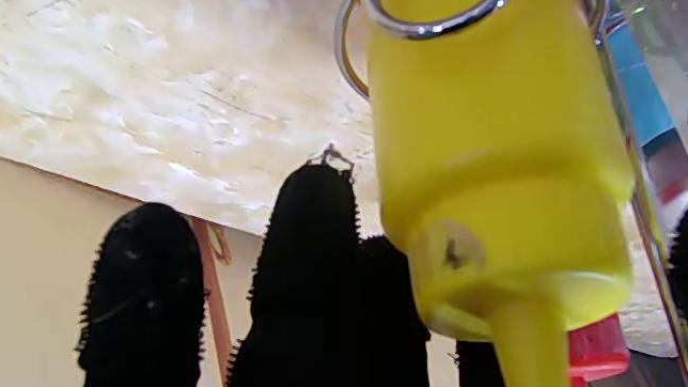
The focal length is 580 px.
I want the one farther from the camera, the spot at <31, 302> or the spot at <222, 263>. The spot at <222, 263> is the farther one.
Estimate, in the real 3D scene, the distance from the spot at <222, 263> to the spot at <31, 302>. Answer in cm. 11.0 cm
distance from the spot at <602, 210> to the spot at <453, 166>? Answer in cm. Around 2.4 cm.
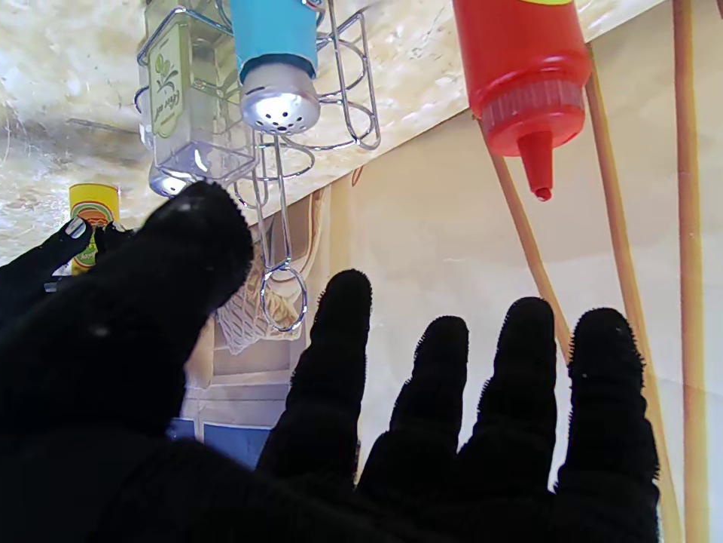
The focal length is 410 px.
I want the one farther from the camera, the spot at <126, 202> or the spot at <566, 53>. The spot at <126, 202> is the farther one.
Estimate, in the real 3D scene, the distance from the spot at <364, 136> to the spot at <126, 202>. Answer in cm. 31.2 cm
distance from the spot at <202, 414> to the spot at <566, 53>? Answer in cm. Around 76.0 cm.
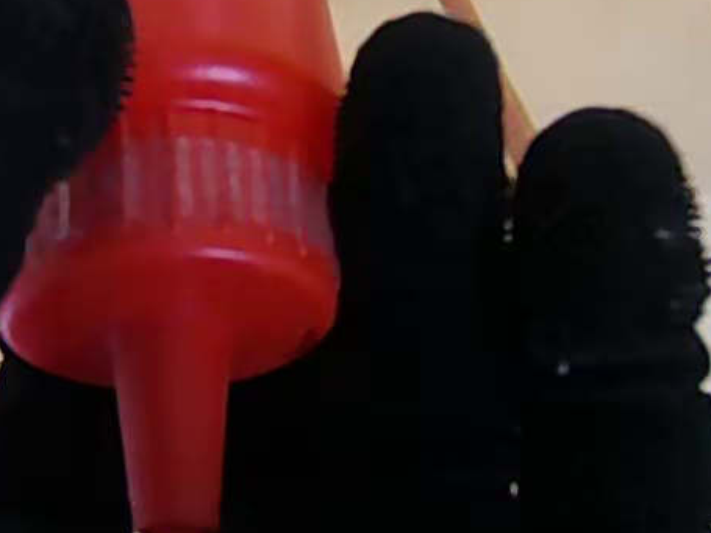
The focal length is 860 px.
I want the one farther from the camera, the spot at <400, 107> or the spot at <643, 88>. The spot at <643, 88> is the farther one.
Estimate, in the real 3D scene, the distance from the spot at <289, 27> to the spot at <643, 88>. Answer in cm. 22.4 cm
distance from the spot at <400, 107> to the spot at <683, 121>? Answer in cm. Around 21.2 cm.
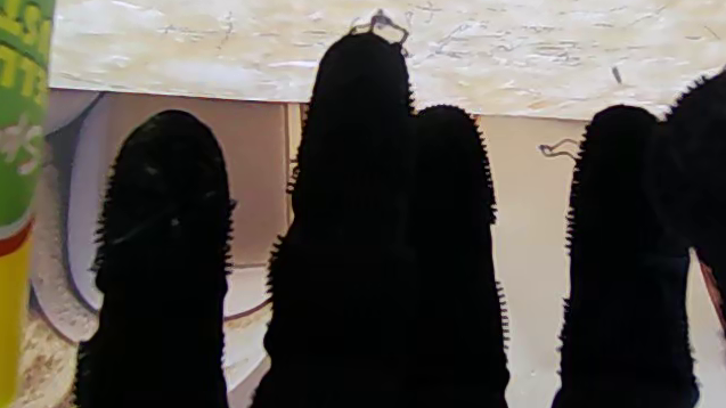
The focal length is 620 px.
Estimate, in the real 3D scene, the distance from the spot at <249, 184> to the spot at <532, 255>. Answer in cm. 16.7 cm
distance from the spot at <701, 319> to the spot at <560, 116>? Answer in cm. Around 17.0 cm.
